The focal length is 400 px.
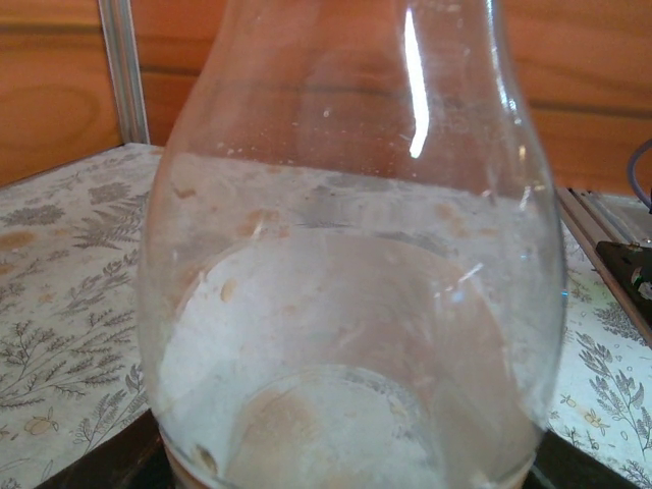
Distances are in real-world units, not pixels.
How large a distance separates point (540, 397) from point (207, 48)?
0.678 m

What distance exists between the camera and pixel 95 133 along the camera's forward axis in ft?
2.268

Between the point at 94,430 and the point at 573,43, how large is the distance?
2.260 feet

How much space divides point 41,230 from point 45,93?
0.298 meters

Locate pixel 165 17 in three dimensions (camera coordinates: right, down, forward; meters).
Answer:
(-0.267, -0.374, 0.652)

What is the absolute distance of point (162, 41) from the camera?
67.0 cm

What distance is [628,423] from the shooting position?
24.7 centimetres

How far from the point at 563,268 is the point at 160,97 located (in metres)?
0.693

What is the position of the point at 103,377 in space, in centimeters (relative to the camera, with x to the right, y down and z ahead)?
(-14.3, 8.6, 25.2)

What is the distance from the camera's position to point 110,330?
0.290 meters

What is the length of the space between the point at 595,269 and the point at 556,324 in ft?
0.435

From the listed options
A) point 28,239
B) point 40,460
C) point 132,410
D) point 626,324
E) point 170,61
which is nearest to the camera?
point 40,460

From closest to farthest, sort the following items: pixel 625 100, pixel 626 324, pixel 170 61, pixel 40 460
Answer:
pixel 40 460, pixel 626 324, pixel 625 100, pixel 170 61

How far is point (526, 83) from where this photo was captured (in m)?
0.578

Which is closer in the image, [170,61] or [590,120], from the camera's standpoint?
[590,120]

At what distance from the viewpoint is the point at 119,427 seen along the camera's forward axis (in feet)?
0.730

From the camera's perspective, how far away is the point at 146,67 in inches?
27.48

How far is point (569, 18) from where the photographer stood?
53.4 centimetres

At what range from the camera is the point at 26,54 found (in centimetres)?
55.1

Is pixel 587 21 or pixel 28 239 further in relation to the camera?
pixel 587 21

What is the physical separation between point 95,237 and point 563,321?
1.478 feet

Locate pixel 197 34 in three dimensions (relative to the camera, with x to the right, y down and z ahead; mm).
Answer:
(-214, -347, 652)

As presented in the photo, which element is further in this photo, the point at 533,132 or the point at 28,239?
the point at 533,132
